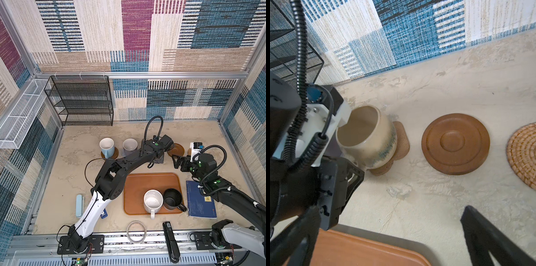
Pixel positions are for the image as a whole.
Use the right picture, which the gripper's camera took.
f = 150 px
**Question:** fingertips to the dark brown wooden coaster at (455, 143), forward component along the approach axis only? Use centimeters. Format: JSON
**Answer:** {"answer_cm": 15.9}

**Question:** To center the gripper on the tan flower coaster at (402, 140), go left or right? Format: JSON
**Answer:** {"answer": "right"}

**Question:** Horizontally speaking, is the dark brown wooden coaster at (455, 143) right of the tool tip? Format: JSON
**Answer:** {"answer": true}

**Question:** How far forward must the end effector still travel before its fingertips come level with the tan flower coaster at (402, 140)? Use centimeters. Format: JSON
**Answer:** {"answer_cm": 20.6}

